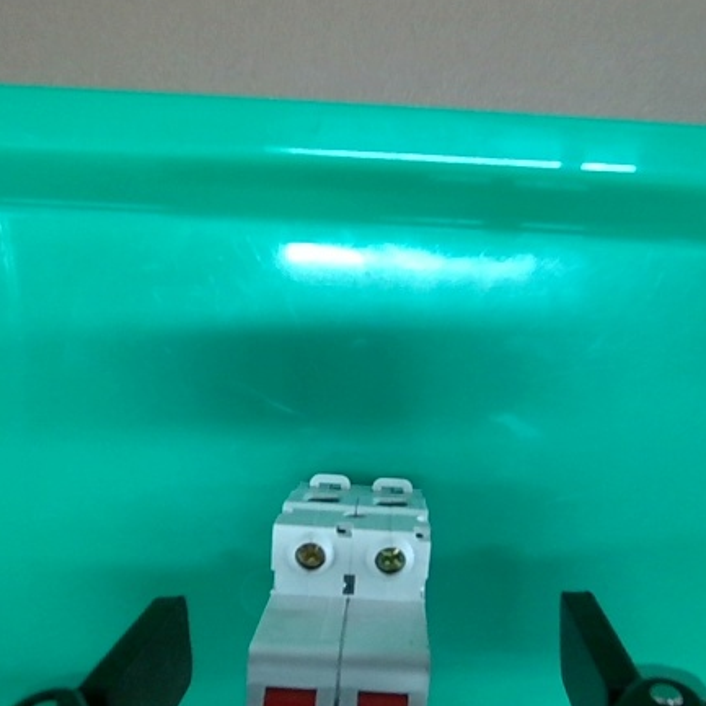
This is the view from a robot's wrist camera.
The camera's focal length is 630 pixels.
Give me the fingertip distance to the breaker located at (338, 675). That's about 0.041 metres.
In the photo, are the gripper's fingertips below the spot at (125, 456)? Yep.
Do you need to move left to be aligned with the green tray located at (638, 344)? nope
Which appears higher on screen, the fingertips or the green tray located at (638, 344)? The green tray located at (638, 344) is higher in the image.
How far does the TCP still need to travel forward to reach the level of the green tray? Looks like 0.025 metres.
